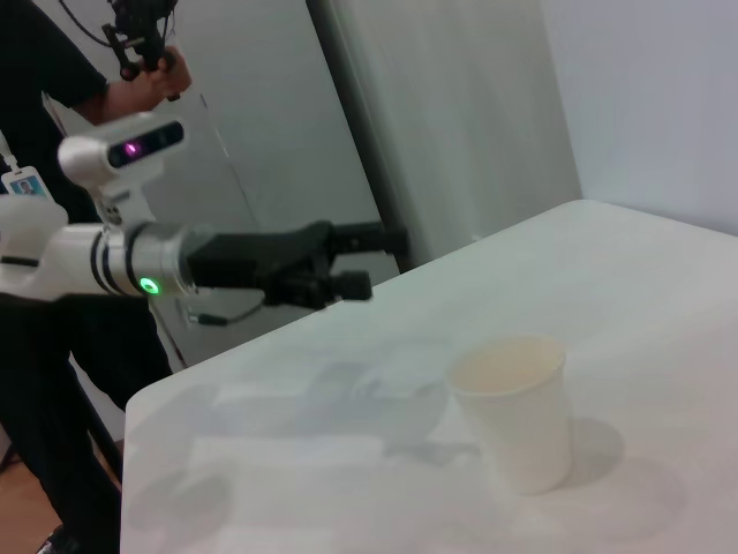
The object referred to as the cup near [513, 404] is roughly 0.100 meters long.
